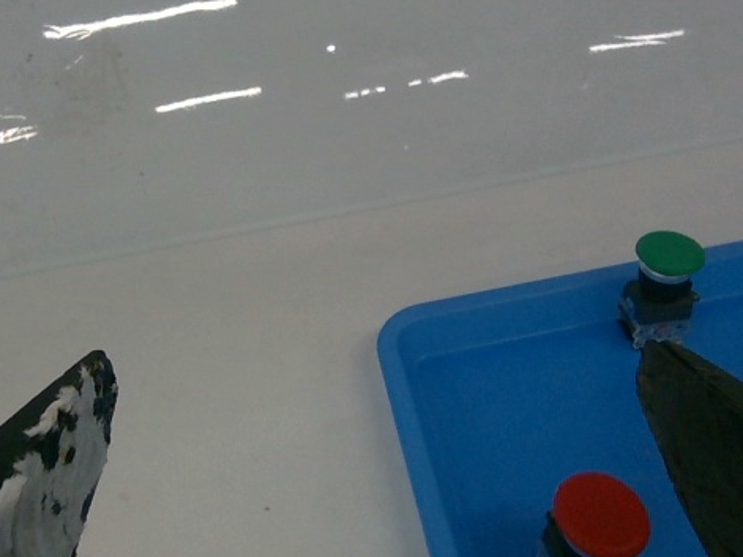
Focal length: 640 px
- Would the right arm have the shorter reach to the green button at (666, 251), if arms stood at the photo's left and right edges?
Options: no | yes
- yes
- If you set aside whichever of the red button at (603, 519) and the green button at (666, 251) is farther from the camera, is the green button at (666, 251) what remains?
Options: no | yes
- no
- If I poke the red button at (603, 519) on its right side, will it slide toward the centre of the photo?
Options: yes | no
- yes
